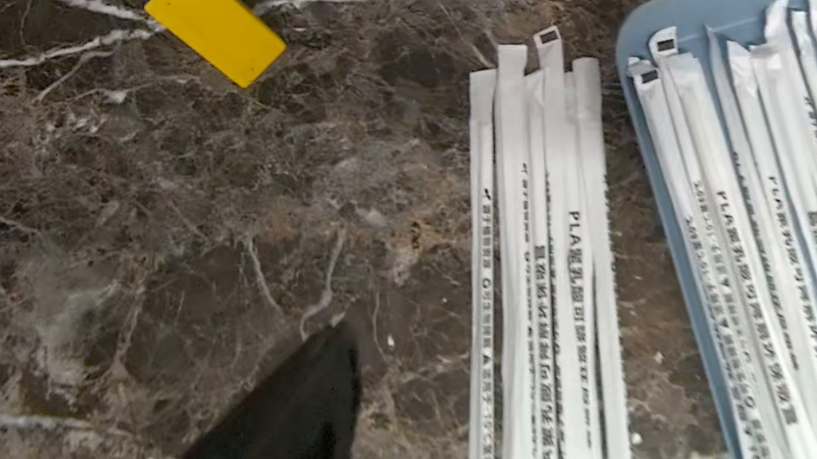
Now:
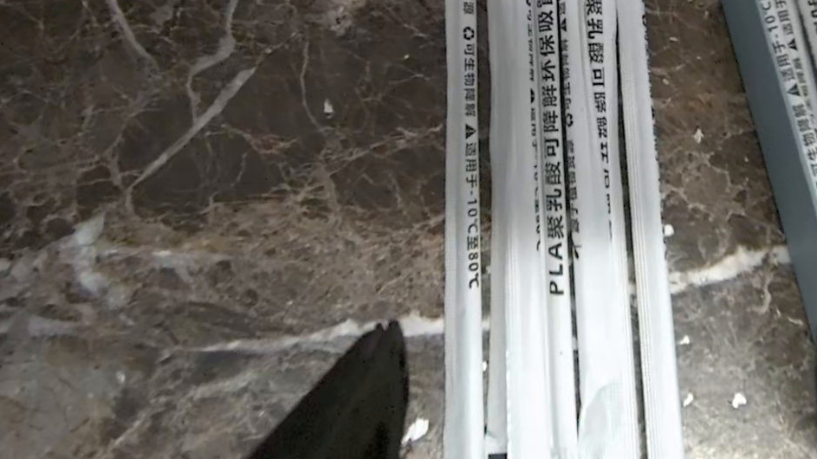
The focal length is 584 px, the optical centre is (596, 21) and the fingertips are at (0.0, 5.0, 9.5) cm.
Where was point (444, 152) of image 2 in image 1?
[469, 375]
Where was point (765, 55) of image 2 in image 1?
[697, 296]
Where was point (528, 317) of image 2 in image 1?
out of view
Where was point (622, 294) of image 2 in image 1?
out of view
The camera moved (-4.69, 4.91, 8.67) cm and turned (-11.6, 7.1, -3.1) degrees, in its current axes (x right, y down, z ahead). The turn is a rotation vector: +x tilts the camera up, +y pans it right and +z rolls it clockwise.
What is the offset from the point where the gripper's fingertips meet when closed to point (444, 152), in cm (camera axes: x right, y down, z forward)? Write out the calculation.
Same point in image 1: (469, 375)
Lens distortion: small, but non-square pixels can throw off triangulation
Depth: about 18.5 cm
Right of the camera: about -4.8 cm
Down from the camera: about 3.9 cm
Offset = (right, down, depth) - fingertips = (-4.8, 3.9, 18.5) - (0.0, 5.0, 9.5) = (-4.8, -1.1, 9.0) cm
Between the fingers? no
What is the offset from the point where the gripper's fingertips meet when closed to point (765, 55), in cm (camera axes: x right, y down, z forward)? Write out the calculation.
Same point in image 1: (697, 296)
Lens distortion: small
Without the rotation = (697, 296) rotated by (11.6, -7.1, 3.1) degrees = (608, 163)
Disparity in x = 608 - 765 = -157 px
Pixels from centre = 608 - 596 = 12 px
Depth = (focal length * move right - pixels from centre * move ahead) / disparity = (584 * (-4.69) - 12 * 8.67) / (-157) = (-2738.96 - 104.04) / (-157) = -2843 / (-157) = 18.1 cm
Right of the camera = (x - centre x) * depth / focal length = (765 - 596) * 18.1 / 584 = 5.2 cm
Down from the camera = (y - centre y) * depth / focal length = (55 - 21) * 18.1 / 584 = 1.1 cm
Offset = (right, down, depth) - fingertips = (5.2, 1.1, 18.1) - (0.0, 5.0, 9.5) = (5.2, -3.9, 8.6) cm
Between the fingers? no
